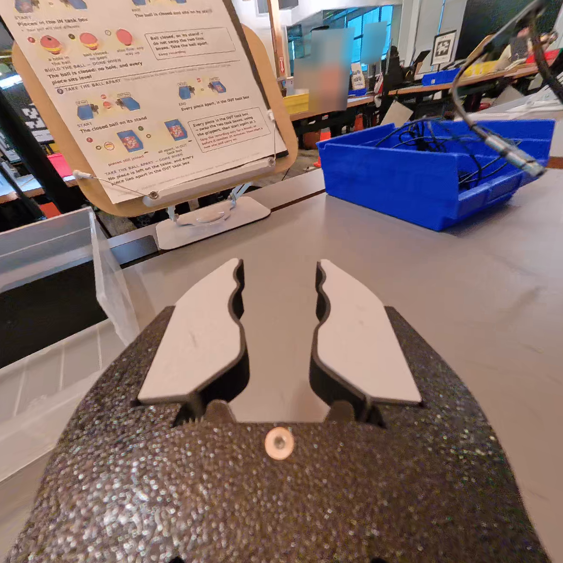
What distance is the spot at pixel [166, 59] from the camera at? I need it in centimeters.
Around 33.7 centimeters

Q: distance between the spot at pixel [330, 274] and the spot at pixel [395, 229]? I need it in centimeters.
Around 30.2 centimeters

What's the distance to the spot at pixel [156, 115] from the camera position? I need it in centimeters.
Around 33.2 centimeters

How much further from the lens than the spot at pixel [330, 274] is the spot at pixel [395, 229]? I need it in centimeters.
Around 25.0 centimeters

Estimate the camera's range to the spot at pixel [380, 355]. I need it in centimeters.
Around 7.2 centimeters

From the spot at pixel [493, 416], how far is the spot at pixel [166, 59]? I need it in centimeters.
Around 53.7 centimeters

Which has the lower depth value, the spot at pixel [493, 416] or the spot at pixel [547, 465]?
The spot at pixel [547, 465]

